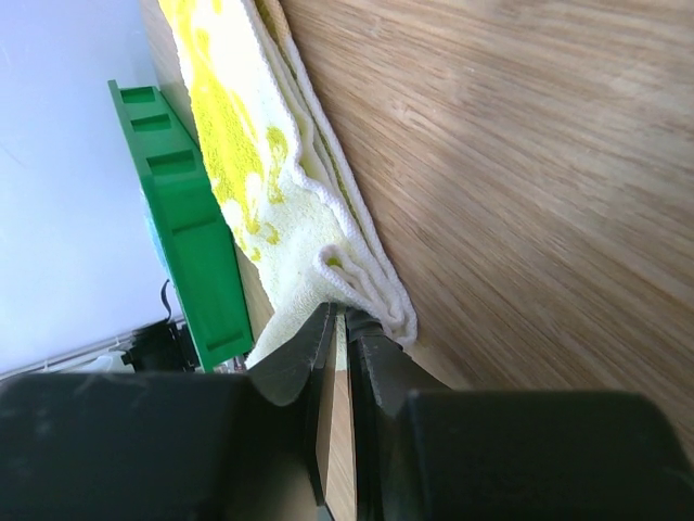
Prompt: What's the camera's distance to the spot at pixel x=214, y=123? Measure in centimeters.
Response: 21.4

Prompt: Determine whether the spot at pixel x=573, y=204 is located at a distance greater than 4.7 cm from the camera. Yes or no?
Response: Yes

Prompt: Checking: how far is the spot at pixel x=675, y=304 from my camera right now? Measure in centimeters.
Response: 6.2

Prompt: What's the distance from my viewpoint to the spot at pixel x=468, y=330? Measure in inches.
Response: 4.3

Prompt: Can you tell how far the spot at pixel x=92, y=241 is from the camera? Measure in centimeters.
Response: 73.1

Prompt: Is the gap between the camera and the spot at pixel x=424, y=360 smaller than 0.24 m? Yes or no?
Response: Yes

